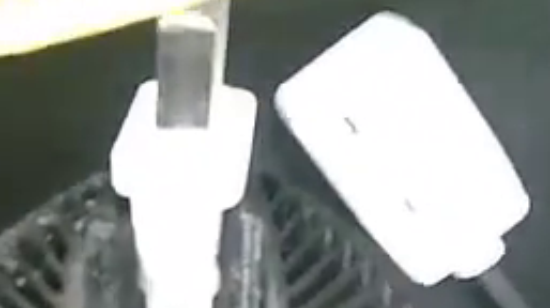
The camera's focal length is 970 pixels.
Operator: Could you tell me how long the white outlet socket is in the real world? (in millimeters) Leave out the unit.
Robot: 55
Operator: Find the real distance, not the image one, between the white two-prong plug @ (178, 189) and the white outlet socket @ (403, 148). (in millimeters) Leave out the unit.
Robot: 75
